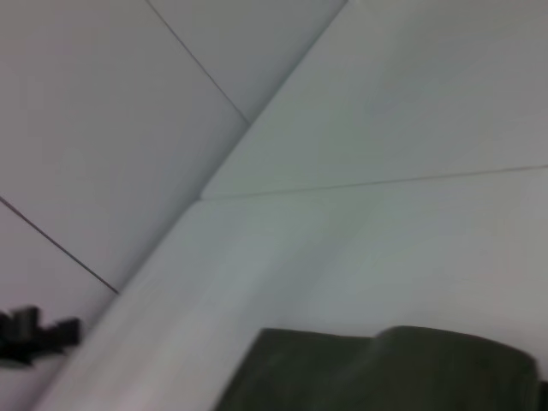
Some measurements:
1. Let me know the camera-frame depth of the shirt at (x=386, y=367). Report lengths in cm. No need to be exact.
36
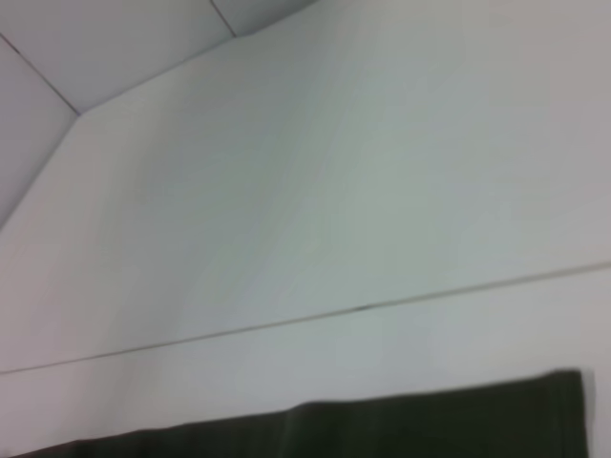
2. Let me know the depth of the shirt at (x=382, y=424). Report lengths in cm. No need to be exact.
36
